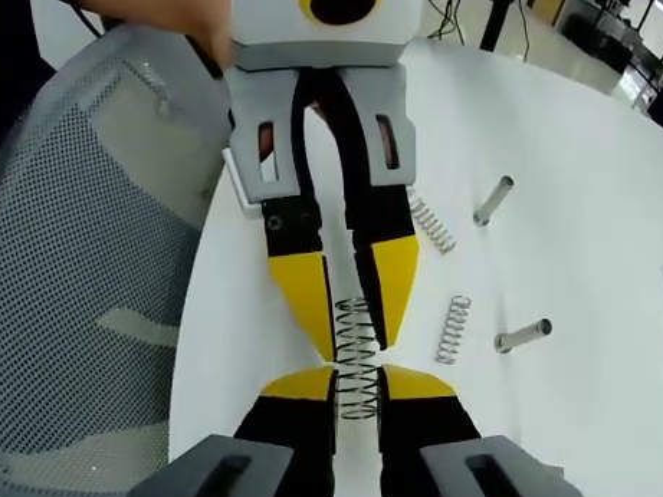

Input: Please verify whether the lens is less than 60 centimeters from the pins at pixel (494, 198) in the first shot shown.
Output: Yes.
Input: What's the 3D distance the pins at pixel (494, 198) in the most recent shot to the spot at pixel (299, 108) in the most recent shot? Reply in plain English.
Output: 18.3 centimeters or so.
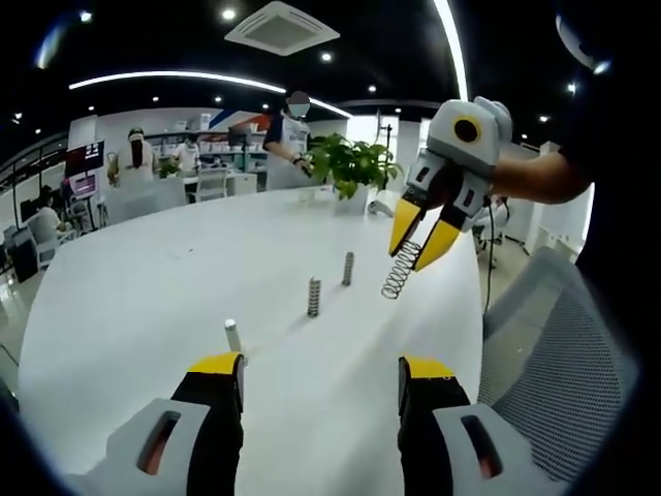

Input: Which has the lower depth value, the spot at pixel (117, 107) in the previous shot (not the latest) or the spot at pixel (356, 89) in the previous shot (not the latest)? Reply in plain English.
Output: The spot at pixel (356, 89) in the previous shot (not the latest) is closer to the camera.
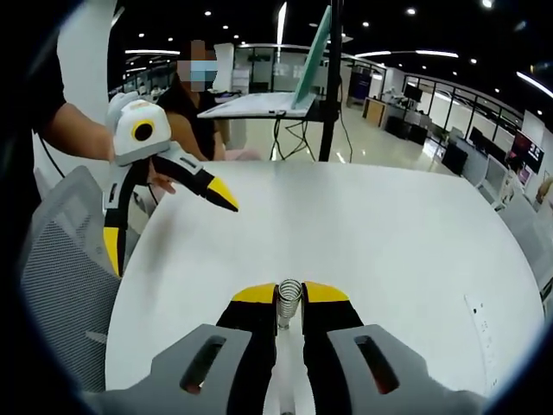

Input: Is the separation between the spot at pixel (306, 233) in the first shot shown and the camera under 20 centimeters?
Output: Yes.
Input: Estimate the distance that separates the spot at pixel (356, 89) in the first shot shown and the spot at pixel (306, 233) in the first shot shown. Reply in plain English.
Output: Just about 6.7 centimeters.
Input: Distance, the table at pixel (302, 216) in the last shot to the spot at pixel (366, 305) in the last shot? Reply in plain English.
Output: Close to 18.4 centimeters.
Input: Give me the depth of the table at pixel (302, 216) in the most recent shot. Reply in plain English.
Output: 32.3 centimeters from the camera.
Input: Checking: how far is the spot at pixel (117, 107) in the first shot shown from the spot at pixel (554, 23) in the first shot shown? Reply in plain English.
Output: That's roughly 552.4 centimeters.
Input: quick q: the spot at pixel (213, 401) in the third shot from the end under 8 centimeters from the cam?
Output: No.
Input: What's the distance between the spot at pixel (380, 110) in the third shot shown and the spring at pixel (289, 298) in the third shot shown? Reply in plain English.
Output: Roughly 518.6 centimeters.
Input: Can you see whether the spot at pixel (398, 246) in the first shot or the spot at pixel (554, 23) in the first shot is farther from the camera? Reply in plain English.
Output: The spot at pixel (554, 23) in the first shot is further.
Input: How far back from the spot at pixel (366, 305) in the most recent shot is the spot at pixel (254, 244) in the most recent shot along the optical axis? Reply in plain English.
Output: My estimate is 7.4 centimeters.
